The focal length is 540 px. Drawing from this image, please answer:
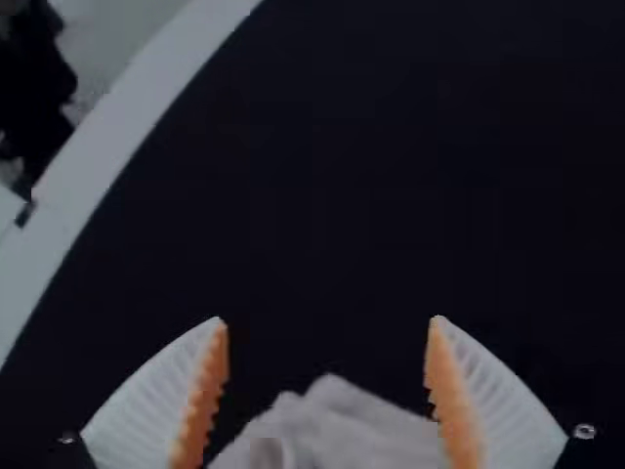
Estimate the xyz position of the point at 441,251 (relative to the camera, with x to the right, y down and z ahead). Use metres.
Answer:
(0.079, 0.004, 0.340)

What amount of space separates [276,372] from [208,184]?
21.9cm

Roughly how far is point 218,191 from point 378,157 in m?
0.150

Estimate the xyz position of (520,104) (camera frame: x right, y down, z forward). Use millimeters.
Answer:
(159, -112, 385)

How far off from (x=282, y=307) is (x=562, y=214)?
0.656ft

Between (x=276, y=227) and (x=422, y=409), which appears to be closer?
(x=422, y=409)

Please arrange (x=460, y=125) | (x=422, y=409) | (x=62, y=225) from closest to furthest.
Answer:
(x=422, y=409) → (x=460, y=125) → (x=62, y=225)

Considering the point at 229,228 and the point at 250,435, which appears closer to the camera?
the point at 250,435

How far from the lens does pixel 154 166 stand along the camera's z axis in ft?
1.809

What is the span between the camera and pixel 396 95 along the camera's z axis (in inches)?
17.69

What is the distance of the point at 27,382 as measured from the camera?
43.4 centimetres

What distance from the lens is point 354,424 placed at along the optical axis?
0.279 m

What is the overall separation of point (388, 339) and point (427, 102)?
0.699 feet

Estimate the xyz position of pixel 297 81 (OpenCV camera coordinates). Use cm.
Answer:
(-2.3, -16.7, 52.7)

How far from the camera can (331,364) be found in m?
0.323

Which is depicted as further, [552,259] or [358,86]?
[358,86]

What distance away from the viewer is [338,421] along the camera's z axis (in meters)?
0.284

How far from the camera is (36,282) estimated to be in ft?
1.723

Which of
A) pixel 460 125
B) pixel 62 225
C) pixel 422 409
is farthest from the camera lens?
pixel 62 225

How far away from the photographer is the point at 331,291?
360mm

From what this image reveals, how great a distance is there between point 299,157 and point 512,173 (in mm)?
183

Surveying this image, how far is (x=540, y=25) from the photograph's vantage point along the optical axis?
0.430 m

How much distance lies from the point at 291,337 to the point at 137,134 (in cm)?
38.6
